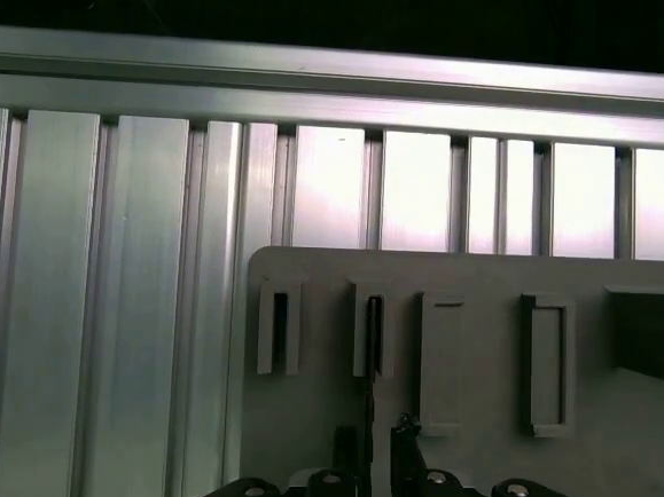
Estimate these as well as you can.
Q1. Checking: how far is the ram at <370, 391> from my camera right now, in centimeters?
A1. ~17.0 cm.

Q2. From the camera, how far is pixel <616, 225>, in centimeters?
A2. ~20.8 cm.

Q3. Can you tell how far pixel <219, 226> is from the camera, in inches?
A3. ~7.9 in.

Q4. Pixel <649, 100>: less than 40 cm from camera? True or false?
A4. True.

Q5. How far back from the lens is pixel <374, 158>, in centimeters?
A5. ~20.6 cm.

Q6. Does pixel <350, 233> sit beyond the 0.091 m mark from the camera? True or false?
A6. True.

